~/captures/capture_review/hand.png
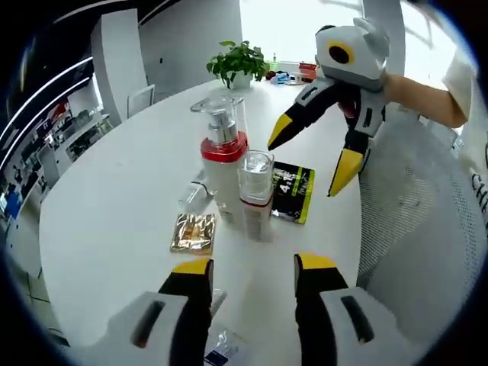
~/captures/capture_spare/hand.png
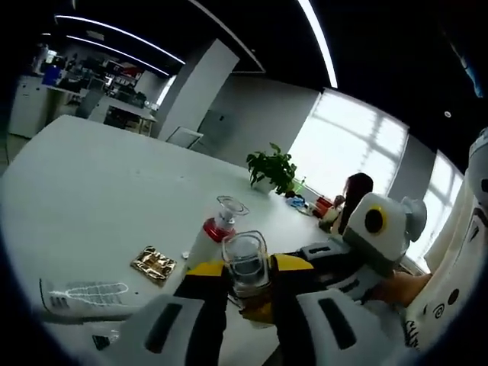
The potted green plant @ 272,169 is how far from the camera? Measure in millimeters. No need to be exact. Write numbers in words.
One thousand thirty-six millimetres.

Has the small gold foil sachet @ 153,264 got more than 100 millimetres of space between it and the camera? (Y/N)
Y.

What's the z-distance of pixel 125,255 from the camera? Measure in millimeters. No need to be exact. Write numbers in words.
One hundred ninety-one millimetres.

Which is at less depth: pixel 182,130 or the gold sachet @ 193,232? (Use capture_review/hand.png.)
The gold sachet @ 193,232.

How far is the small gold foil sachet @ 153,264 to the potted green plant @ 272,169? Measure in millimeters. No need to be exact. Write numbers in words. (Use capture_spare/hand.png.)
Nine hundred twelve millimetres.

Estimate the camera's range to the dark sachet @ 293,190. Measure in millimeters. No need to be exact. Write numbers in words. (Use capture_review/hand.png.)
Two hundred fifty-six millimetres.

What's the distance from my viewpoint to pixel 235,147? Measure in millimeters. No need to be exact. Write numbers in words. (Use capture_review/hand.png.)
One hundred thirty-five millimetres.

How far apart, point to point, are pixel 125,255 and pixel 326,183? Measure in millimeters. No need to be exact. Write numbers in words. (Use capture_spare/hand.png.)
Two thousand five hundred forty millimetres.

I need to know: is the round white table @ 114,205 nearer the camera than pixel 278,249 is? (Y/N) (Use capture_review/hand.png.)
N.

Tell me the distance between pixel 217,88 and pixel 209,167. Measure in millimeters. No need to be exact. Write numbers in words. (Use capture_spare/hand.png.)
Two thousand four hundred fifty-eight millimetres.

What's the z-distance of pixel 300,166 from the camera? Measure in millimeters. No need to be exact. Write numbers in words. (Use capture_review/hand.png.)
Two hundred ninety-four millimetres.

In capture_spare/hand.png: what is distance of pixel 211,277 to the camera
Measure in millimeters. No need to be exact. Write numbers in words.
Seventy-seven millimetres.

